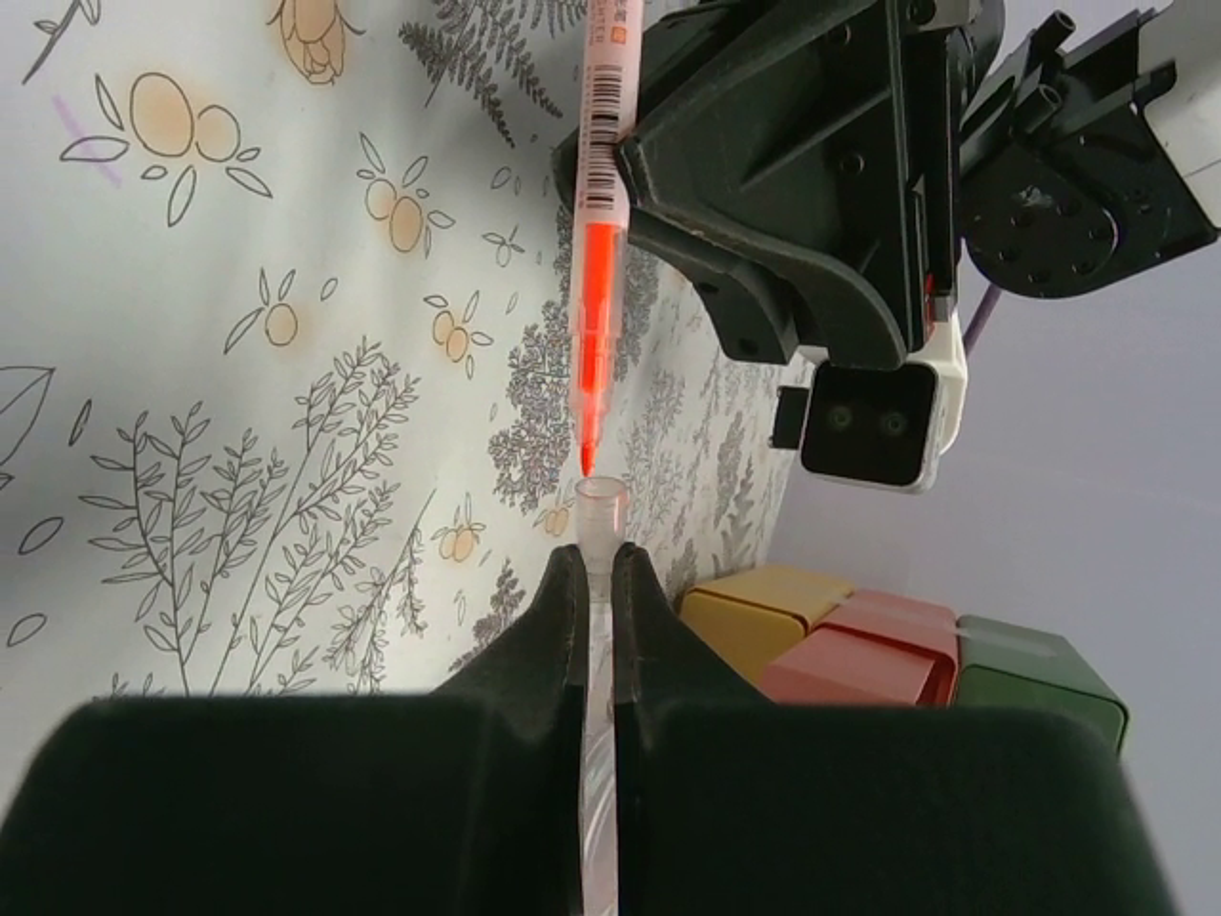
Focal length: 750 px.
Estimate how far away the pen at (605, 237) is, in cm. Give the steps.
True size ≈ 1.0 cm
Endpoints: (572, 235), (627, 239)
Size in pixels = √((627 − 572)² + (239 − 235)²) = 55 px
Depth = focal length × true size / size in pixels = 750 × 1.0 / 55 = 13.6 cm
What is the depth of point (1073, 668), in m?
0.400
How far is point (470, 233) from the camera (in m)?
0.200
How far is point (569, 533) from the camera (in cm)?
29.0
